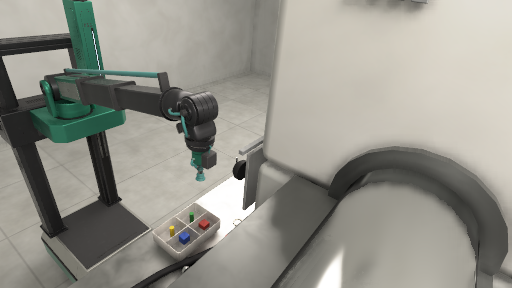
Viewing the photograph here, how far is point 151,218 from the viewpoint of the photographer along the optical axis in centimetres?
220.1

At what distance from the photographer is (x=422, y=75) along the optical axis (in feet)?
1.66

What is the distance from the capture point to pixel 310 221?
2.033 ft

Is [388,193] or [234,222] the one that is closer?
[388,193]

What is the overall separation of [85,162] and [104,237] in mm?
1294

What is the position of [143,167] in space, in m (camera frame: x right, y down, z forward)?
(-1.069, 0.223, 2.737)

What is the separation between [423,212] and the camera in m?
0.45

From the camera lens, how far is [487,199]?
1.629 ft

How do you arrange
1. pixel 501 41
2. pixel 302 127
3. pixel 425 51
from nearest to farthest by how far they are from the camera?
pixel 501 41, pixel 425 51, pixel 302 127

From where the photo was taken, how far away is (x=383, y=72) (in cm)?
54.1

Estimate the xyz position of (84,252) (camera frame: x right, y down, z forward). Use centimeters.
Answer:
(-96.1, 60.8, 161.4)

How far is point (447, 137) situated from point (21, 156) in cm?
174.0

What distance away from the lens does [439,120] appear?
1.688ft

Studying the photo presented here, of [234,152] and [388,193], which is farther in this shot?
[234,152]

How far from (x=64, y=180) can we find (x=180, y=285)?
2.53 metres

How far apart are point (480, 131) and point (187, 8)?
13.834 feet

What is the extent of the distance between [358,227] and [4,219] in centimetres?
259.1

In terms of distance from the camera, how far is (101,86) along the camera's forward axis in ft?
2.92

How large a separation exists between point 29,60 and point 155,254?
286.6 cm

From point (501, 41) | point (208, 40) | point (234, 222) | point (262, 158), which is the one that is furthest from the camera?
point (208, 40)

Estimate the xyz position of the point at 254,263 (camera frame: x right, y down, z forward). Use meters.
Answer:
(-0.003, 0.215, 0.518)

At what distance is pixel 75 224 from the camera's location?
5.827 ft

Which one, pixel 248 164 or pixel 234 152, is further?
pixel 234 152
